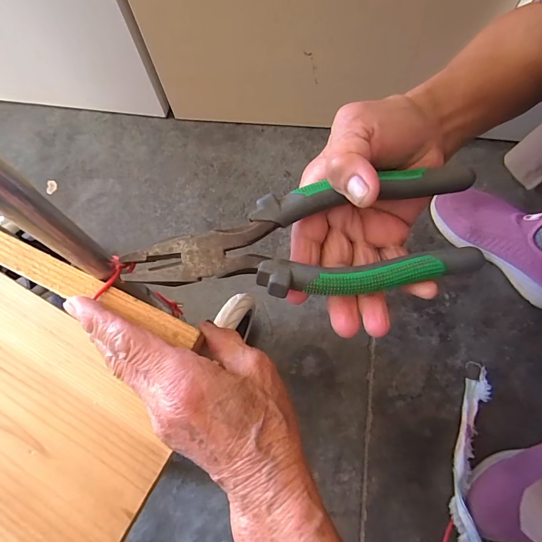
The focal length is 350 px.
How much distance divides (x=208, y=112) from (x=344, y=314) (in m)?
0.541

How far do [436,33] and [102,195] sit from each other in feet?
1.824

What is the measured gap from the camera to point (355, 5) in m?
0.421

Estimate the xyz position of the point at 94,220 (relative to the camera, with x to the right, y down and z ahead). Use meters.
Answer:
(-0.299, -0.086, 0.586)

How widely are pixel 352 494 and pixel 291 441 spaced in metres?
0.356

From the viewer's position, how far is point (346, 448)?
1.551 ft

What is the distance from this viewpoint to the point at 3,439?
11.60 inches

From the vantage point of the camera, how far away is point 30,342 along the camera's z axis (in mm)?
323

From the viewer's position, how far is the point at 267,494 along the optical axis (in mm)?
168

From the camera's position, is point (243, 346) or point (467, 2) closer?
point (243, 346)

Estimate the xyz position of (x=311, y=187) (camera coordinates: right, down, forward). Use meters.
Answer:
(0.024, -0.049, 0.203)

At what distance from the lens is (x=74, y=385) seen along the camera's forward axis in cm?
30.9

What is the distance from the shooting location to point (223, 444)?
173 millimetres

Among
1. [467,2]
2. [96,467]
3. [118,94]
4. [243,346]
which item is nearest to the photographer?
[243,346]

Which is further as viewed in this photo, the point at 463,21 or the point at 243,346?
the point at 463,21

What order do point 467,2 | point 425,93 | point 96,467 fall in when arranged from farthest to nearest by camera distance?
point 467,2, point 96,467, point 425,93

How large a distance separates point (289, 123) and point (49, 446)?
0.577 meters

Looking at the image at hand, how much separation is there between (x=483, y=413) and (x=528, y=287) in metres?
0.191

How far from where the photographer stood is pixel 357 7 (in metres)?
0.423

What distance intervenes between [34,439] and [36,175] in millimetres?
506

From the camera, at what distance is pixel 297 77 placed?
0.535m

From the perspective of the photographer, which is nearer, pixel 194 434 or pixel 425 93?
pixel 194 434

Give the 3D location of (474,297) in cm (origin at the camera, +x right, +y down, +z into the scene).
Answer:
(30.8, 4.0, 52.6)
